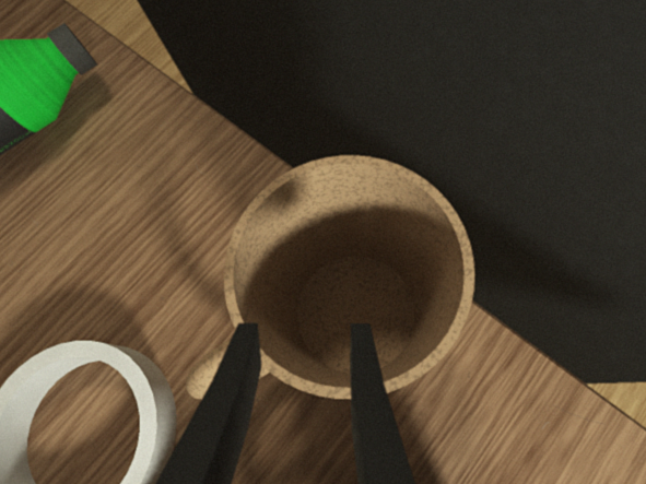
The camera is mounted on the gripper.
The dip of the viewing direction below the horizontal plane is 71 deg.
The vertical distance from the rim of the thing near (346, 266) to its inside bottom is 9.9 cm.
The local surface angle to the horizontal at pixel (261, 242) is 86 deg.
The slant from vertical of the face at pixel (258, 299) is 4 deg.
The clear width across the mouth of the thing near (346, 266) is 8.2 cm.
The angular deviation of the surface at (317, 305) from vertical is 90 deg.
